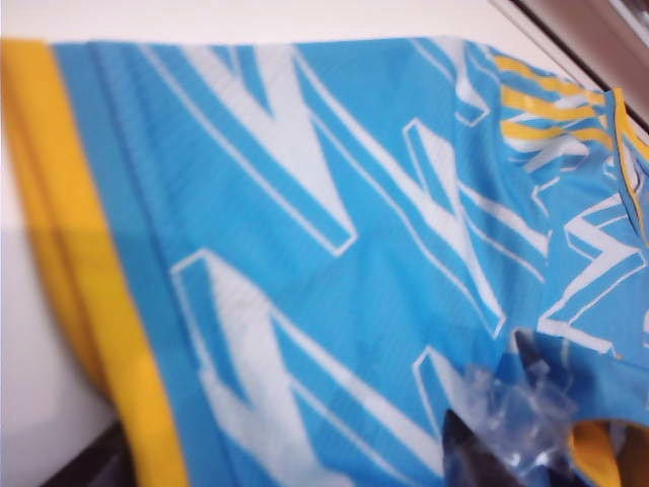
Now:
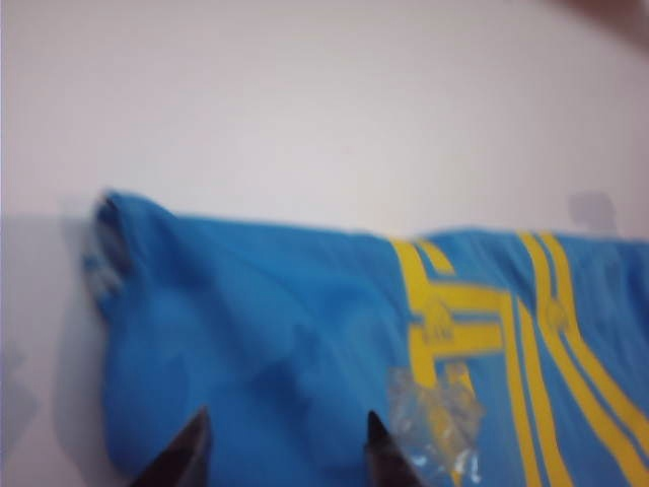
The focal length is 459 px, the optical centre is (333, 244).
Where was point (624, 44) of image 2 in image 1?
out of view
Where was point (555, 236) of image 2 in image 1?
out of view
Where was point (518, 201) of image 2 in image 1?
out of view
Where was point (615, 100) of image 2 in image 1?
out of view
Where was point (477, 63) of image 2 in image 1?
out of view
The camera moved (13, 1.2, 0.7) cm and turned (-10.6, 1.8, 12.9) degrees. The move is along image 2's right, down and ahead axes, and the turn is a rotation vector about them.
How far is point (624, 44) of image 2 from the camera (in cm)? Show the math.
Match in image 1: out of view, so can't triangulate
Depth ≈ 57.6 cm
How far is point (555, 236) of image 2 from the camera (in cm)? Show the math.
Match in image 1: out of view, so can't triangulate
Depth ≈ 33.6 cm
